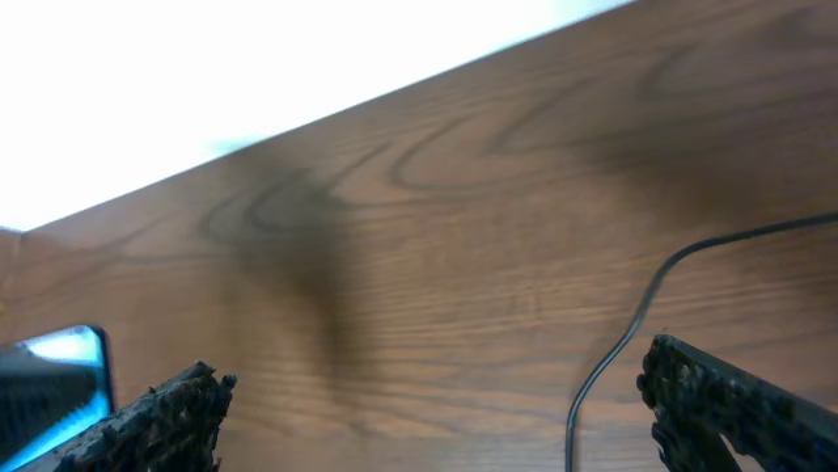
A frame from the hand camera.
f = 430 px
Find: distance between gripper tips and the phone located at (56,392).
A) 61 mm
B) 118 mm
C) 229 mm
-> C
